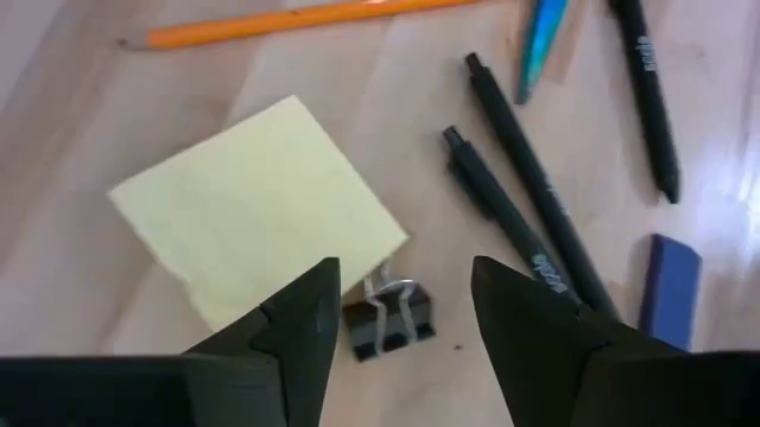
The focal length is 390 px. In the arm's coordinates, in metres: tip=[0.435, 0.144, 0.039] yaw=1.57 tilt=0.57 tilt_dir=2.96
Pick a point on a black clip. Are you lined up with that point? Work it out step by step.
Black clip: pixel (386, 325)
Spot straight below the gripper: (391, 284)
Offset right in the picture ≈ -0.004 m
Offset up in the picture ≈ -0.016 m
Picture right, in the arm's axes = (cos(yaw), sin(yaw)) = (cos(1.57), sin(1.57)) = (0.001, 1.000)
Picture up, in the arm's axes = (-sin(yaw), cos(yaw)) = (-1.000, 0.001)
Move = offset right × picture right + offset up × picture up = -0.004 × (0.001, 1.000) + (-0.016) × (-1.000, 0.001) = (0.016, -0.004) m
Target = tip + move = (0.435, 0.144) + (0.016, -0.004) = (0.451, 0.140) m
Length of the move = √(0.016² + (-0.004)²) = 0.016 m
Lined up (within 0.02 m)? 0.016 < 0.02, so yes
